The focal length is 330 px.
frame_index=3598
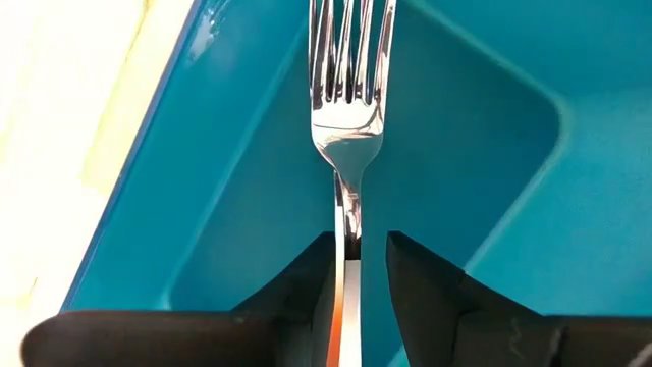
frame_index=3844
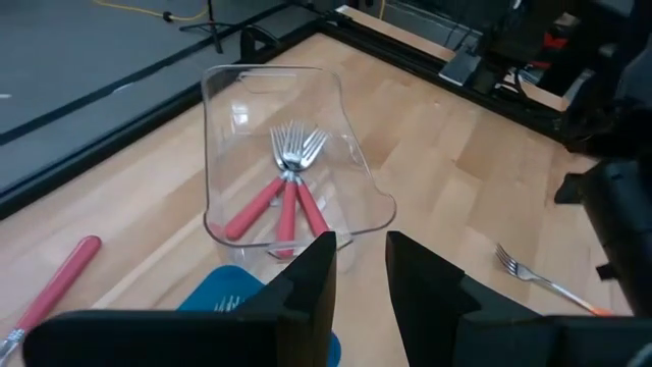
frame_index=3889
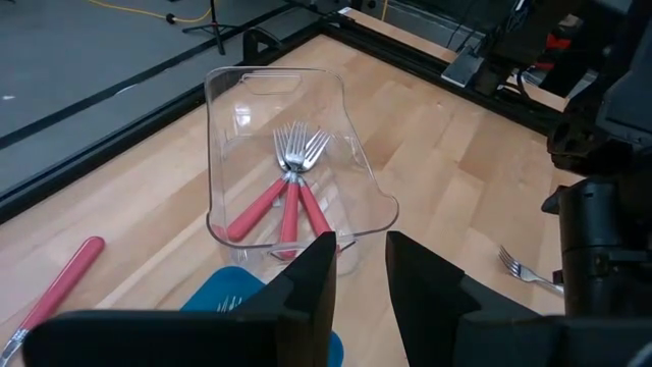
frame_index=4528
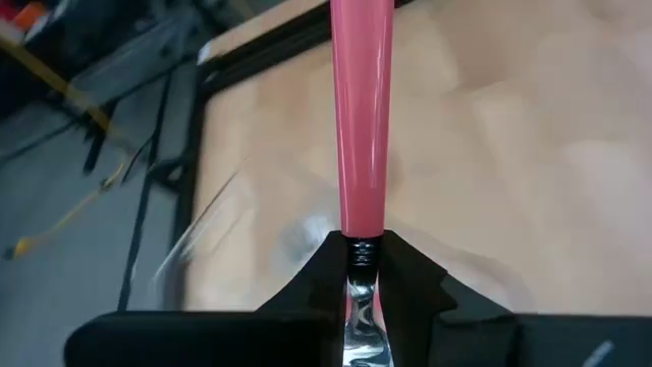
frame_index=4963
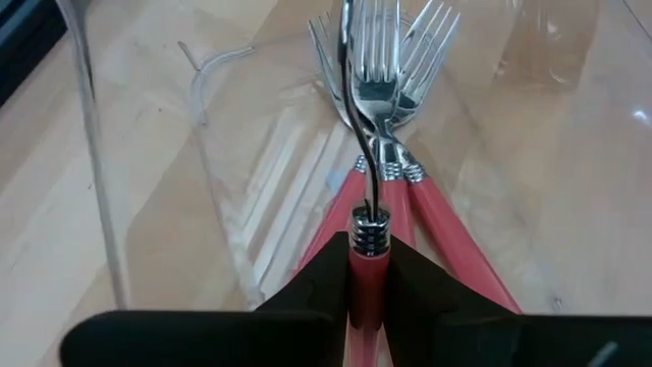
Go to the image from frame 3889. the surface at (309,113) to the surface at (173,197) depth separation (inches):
4.9
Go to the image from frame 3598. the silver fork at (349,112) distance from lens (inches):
4.4
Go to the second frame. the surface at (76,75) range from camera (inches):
70.5
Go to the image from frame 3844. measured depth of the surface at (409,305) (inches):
3.2
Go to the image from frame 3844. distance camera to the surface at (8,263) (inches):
12.4
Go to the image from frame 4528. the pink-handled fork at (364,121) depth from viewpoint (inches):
3.8
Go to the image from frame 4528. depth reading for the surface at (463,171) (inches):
12.9
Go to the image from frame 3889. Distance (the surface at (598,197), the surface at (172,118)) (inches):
19.4
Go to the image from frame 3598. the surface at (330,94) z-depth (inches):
4.3
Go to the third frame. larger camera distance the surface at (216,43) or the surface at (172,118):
surface at (216,43)
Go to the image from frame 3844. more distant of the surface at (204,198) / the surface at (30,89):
surface at (30,89)
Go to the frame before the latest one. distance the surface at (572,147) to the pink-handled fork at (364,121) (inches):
11.4
